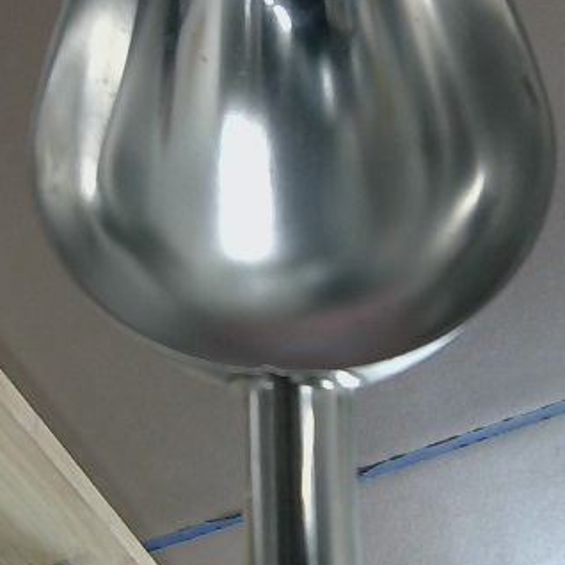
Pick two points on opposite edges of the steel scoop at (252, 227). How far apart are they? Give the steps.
Real size ≈ 8.3 cm
Edges: (90, 296), (545, 103)
Size in pixels = √((545 − 90)² + (296 − 103)²) = 494 px
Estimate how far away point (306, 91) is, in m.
0.121
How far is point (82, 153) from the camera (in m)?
0.129
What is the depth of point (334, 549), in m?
0.120
